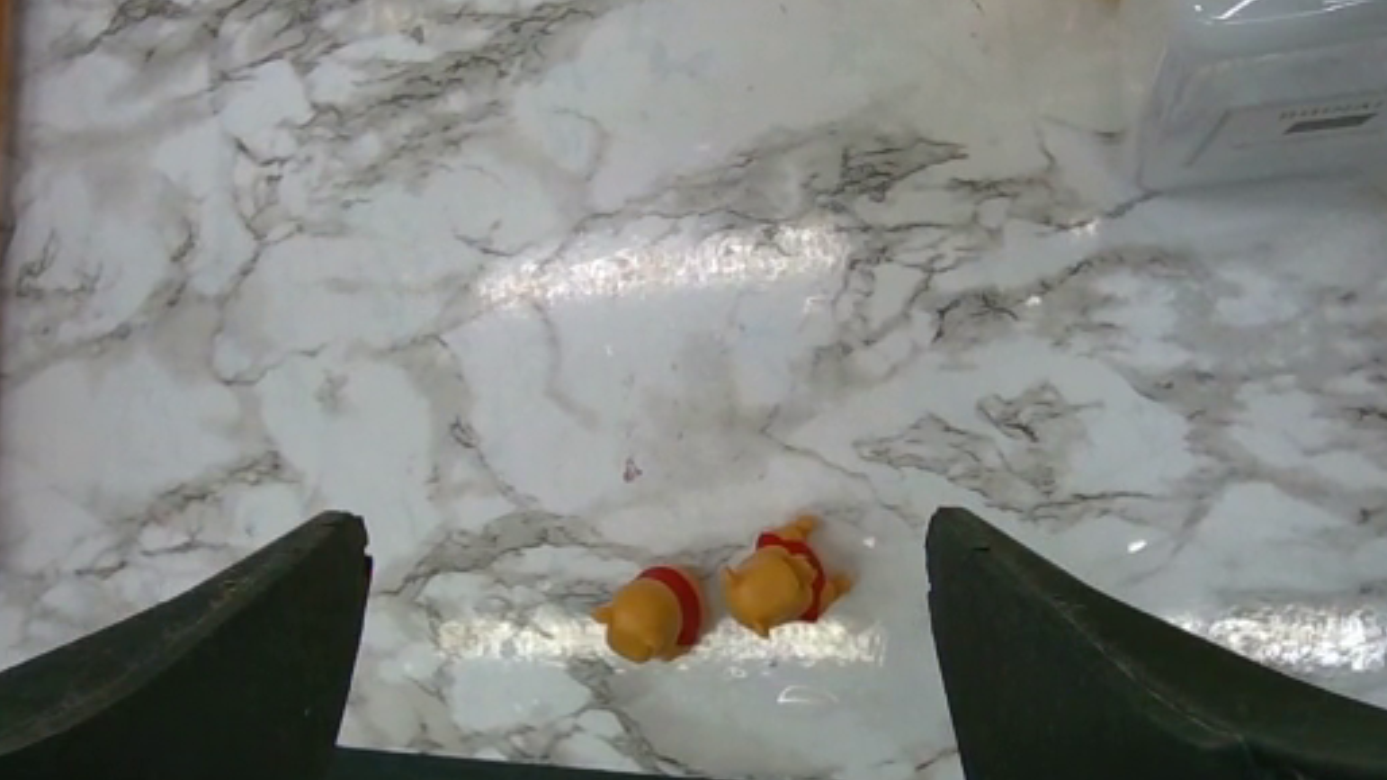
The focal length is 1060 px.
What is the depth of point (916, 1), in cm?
33.8
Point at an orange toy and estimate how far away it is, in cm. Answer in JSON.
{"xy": [657, 614], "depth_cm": 33.0}
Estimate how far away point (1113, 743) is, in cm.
8.2
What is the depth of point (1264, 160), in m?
0.264
